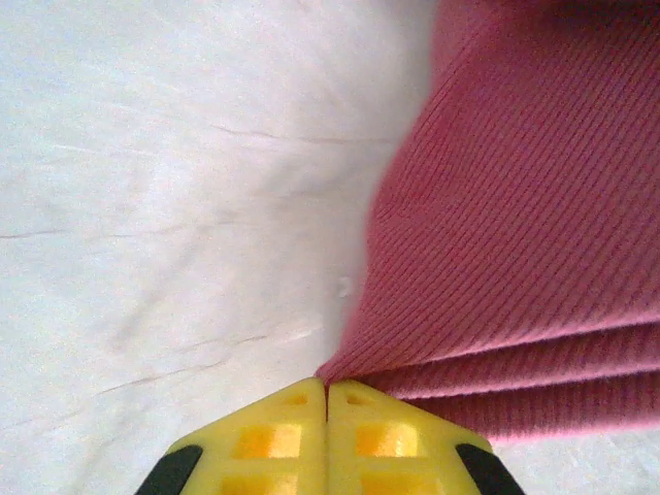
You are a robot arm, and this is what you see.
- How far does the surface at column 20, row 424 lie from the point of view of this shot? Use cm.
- 17.3 cm.
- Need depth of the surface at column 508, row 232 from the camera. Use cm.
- 10.3 cm.
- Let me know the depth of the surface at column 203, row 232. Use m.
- 0.143 m.
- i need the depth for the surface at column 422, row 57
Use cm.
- 12.3 cm.
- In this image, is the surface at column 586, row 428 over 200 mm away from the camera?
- No.
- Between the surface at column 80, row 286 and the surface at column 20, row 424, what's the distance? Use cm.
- 7.6 cm.
